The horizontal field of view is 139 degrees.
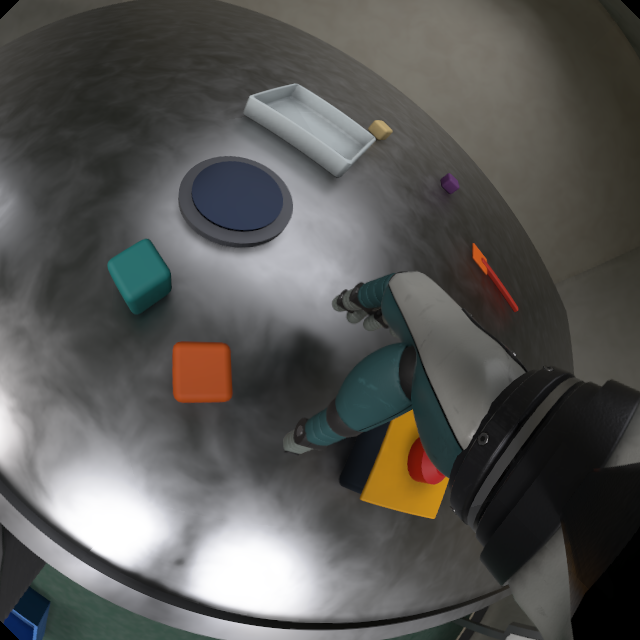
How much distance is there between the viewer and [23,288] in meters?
0.12

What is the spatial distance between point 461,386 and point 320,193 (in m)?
0.30

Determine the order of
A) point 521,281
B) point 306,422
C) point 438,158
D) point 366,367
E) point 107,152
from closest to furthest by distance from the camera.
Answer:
1. point 366,367
2. point 306,422
3. point 107,152
4. point 438,158
5. point 521,281

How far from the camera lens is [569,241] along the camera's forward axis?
246.4 centimetres

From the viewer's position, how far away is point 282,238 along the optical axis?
0.860ft

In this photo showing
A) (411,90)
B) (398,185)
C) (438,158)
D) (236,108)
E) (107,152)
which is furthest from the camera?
(411,90)

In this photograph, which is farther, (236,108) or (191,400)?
(236,108)

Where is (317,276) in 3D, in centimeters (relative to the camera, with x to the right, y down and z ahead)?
(-0.3, -4.5, 26.9)

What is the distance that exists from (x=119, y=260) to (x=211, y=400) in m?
0.12

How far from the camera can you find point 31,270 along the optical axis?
0.13 m

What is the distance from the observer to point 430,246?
39.8cm

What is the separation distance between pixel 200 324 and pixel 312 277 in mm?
120

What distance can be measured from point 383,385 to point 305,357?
0.15m

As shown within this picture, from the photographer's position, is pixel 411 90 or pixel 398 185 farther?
pixel 411 90

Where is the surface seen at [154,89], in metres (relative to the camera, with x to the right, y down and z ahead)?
(-0.249, -0.347, 0.233)

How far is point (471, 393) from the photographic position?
0.07m

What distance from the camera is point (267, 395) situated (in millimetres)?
210

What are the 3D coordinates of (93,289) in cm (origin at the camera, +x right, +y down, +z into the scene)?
(-18.6, -2.5, 16.0)

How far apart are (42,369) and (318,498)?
0.26 meters

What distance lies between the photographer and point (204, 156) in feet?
0.80

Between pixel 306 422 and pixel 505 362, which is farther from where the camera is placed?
pixel 306 422

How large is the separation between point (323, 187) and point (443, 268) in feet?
0.76

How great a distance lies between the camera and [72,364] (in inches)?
5.43
